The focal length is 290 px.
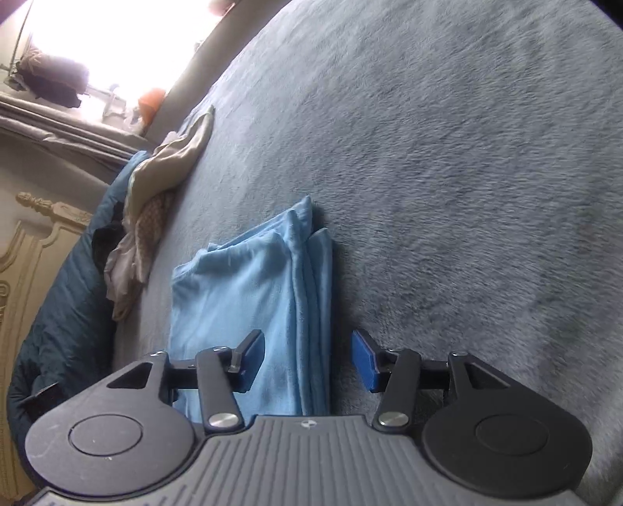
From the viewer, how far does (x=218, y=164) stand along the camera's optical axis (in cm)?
41.6

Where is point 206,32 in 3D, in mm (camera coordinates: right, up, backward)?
(-761, 1727, -1512)

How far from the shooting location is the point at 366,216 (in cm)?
16.9

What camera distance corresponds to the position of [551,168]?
0.090 metres

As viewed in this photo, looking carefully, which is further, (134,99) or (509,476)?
(134,99)

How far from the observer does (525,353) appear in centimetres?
8.6

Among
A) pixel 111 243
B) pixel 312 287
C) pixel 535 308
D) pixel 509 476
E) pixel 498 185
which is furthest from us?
pixel 111 243

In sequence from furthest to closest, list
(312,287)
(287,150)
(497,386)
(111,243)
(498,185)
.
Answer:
1. (111,243)
2. (287,150)
3. (312,287)
4. (498,185)
5. (497,386)

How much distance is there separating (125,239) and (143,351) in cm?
33.5

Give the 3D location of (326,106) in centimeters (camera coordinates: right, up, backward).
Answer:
(1.5, 14.9, -23.8)

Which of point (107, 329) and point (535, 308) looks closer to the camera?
point (535, 308)

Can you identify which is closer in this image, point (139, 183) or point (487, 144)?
point (487, 144)

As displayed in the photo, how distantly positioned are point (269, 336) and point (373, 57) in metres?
0.250

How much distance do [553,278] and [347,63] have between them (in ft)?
0.861

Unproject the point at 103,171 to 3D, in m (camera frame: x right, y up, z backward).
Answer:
(-1.304, 0.609, -1.426)

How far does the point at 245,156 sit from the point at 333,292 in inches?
9.63

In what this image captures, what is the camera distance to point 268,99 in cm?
35.4

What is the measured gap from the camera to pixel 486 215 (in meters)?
0.114

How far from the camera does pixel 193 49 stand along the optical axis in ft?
5.288

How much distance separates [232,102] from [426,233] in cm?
52.7

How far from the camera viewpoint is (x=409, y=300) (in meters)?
0.133

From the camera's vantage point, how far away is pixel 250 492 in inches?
1.40

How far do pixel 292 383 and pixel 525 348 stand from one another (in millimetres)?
123
